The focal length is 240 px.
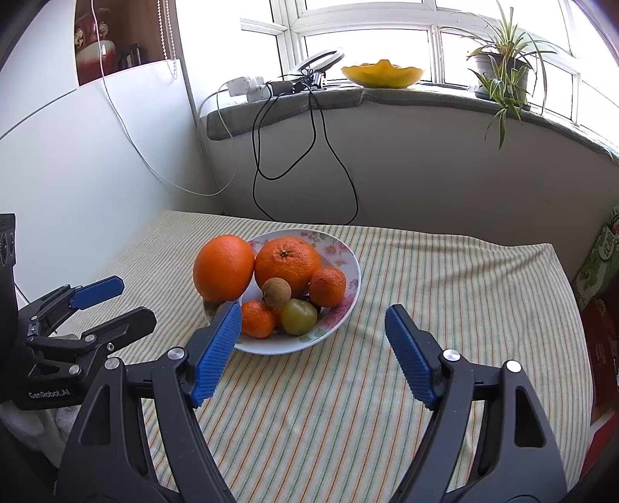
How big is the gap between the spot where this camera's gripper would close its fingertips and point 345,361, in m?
0.107

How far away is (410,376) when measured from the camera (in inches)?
2.97

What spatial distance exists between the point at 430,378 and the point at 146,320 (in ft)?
0.497

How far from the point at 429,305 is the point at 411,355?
7.16 inches

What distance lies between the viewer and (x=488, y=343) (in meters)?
0.177

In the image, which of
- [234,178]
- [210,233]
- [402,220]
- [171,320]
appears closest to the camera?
[171,320]

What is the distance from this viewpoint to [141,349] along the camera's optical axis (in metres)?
0.224

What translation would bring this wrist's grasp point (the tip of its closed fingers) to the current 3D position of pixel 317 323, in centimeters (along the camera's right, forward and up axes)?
(0.5, 8.8, -3.8)

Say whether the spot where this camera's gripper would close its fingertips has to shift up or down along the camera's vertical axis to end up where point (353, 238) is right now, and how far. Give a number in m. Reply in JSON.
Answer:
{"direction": "up", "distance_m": 0.046}

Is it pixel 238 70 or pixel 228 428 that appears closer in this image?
pixel 228 428

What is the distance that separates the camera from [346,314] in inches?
8.09

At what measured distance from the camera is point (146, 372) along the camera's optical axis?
0.200 ft

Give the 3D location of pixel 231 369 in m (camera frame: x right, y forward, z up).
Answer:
(-0.080, 0.205, -0.124)

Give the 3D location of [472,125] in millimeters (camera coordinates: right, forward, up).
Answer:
(311, 338, 229)

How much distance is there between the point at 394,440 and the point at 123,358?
1.051 ft

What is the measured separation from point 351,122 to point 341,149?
2.60 inches

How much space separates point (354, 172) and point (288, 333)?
0.396m

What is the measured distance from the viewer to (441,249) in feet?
0.944

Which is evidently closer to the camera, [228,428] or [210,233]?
[228,428]

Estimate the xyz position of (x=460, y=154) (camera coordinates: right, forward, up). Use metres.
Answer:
(0.299, 0.384, 0.182)

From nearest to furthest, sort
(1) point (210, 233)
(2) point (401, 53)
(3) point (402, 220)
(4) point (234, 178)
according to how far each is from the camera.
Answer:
(1) point (210, 233) < (3) point (402, 220) < (4) point (234, 178) < (2) point (401, 53)

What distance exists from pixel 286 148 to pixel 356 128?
0.555 ft

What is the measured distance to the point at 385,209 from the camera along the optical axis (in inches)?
21.02

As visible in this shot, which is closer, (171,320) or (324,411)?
(324,411)

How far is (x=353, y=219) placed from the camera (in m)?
0.581

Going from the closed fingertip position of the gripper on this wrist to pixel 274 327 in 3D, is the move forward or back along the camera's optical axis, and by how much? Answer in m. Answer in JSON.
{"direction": "forward", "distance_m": 0.079}

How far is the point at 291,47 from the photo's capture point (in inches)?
35.69
